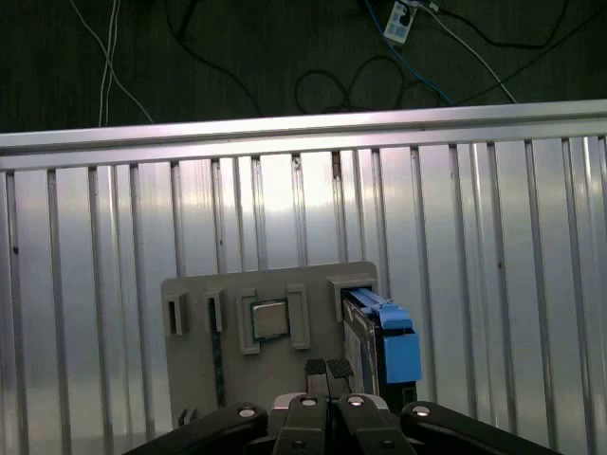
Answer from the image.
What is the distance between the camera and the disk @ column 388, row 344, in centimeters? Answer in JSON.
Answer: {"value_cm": 21.3}
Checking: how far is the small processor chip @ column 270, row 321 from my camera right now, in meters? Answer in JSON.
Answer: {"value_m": 0.352}
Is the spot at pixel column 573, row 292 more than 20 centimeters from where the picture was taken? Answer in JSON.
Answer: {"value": true}
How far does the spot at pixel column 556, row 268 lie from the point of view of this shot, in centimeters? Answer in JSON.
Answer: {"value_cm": 38.3}
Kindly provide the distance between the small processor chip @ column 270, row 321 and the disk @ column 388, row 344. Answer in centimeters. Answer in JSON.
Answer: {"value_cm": 16.1}
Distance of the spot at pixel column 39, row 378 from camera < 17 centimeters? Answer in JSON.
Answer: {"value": false}
